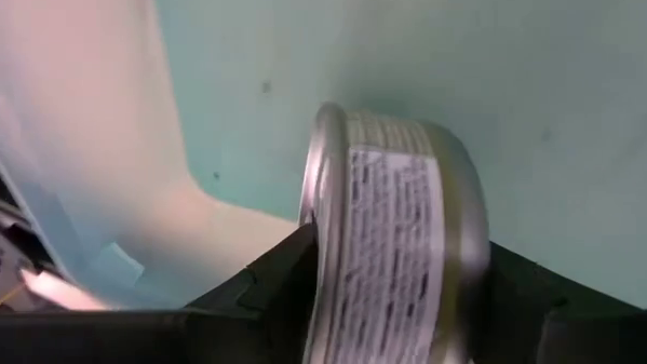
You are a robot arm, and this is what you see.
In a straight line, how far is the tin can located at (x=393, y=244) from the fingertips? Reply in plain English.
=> Right now, the tin can located at (x=393, y=244) is 0.034 m from the gripper tips.
